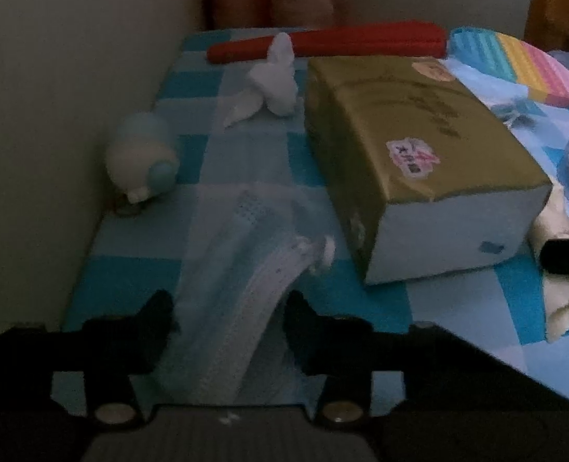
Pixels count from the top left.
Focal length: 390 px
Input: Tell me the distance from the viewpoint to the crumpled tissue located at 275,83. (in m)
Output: 0.263 m
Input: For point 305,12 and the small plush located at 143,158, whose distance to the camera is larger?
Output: point 305,12
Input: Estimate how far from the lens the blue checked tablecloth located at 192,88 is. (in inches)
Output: 12.2 in
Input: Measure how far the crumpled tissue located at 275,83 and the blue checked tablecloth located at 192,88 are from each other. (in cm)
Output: 8.8 cm
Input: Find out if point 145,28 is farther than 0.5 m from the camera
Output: no
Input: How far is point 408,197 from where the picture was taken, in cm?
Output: 13.8 cm
